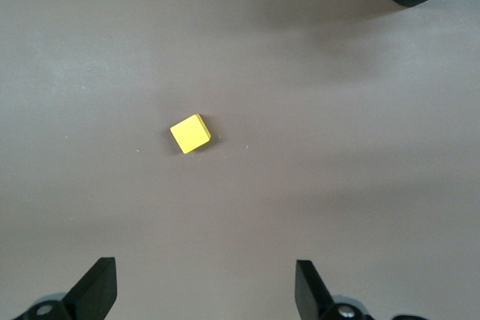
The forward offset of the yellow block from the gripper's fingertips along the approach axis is 0.346 m.
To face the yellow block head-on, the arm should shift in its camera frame up.
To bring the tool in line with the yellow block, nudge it left.
